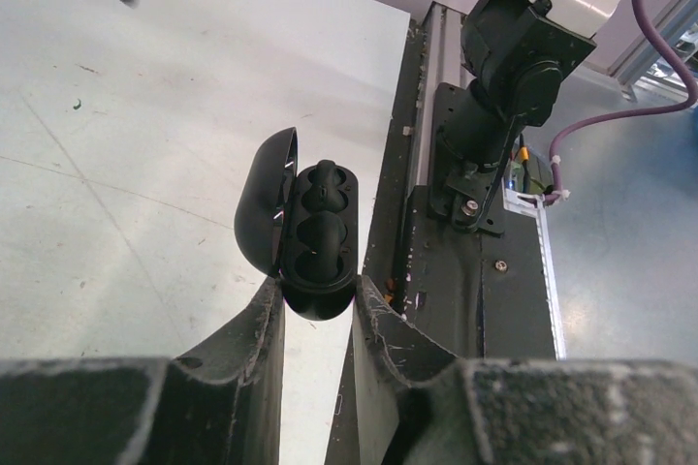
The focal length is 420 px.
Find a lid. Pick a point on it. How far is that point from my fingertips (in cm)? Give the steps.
Where the fingertips would meet: at (323, 283), depth ~ 14.9 cm
Lid: at (271, 176), depth ~ 13.2 cm
Forward = object depth - fingertip depth = 13.2 - 14.9 = -1.7 cm
Right of the fingertips ~ -1.6 cm
Down from the fingertips ~ -3.6 cm
Total distance = sqrt(forward**2 + right**2 + down**2) = sqrt((-1.7)**2 + (-1.6)**2 + (-3.6)**2) = 4.3 cm
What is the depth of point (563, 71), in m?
0.297
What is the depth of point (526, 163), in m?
0.427
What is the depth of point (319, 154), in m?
0.367
